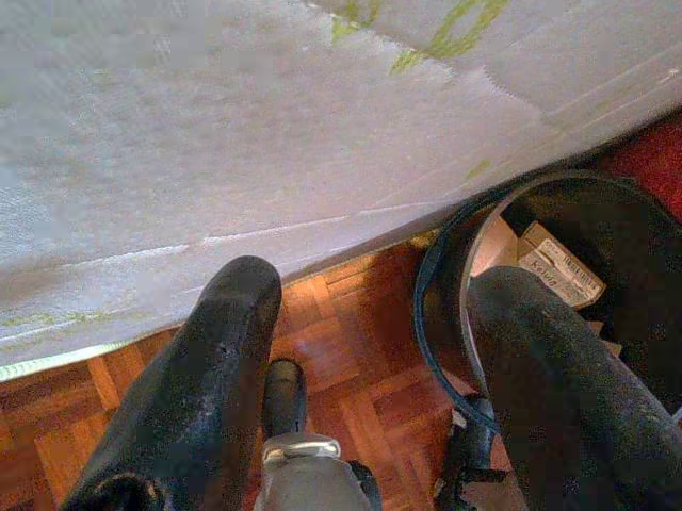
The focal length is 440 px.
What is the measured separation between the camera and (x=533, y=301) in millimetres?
84

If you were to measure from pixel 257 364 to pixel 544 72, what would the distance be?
0.437 feet

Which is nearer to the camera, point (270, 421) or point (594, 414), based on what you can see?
point (594, 414)

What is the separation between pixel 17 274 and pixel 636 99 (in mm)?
325

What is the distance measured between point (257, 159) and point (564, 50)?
10.1 cm

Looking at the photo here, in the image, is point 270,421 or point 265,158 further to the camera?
point 270,421

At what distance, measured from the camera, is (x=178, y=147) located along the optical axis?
0.313 feet

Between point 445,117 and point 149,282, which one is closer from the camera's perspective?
point 445,117

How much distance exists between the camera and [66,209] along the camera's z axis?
0.103 meters

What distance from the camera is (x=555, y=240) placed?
1.852 feet

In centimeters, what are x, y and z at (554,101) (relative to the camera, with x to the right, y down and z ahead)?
(9.2, -6.7, 18.9)

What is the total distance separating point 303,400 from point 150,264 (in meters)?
0.478

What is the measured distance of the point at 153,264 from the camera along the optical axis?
19.1 cm

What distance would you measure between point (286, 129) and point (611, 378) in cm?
8.6

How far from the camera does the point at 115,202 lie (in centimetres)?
11.0

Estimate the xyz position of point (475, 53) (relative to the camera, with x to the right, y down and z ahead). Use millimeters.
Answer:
(33, -51, 110)

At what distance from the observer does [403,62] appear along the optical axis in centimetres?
10.0

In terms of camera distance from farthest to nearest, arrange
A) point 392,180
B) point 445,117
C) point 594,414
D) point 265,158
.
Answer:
point 392,180
point 445,117
point 265,158
point 594,414

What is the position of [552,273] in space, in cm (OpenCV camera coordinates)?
(26.8, 2.4, 55.9)

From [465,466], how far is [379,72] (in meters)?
0.656

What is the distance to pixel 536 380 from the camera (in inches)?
2.86

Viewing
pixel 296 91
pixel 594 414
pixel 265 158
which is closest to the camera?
pixel 594 414

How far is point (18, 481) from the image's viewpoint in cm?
55.9
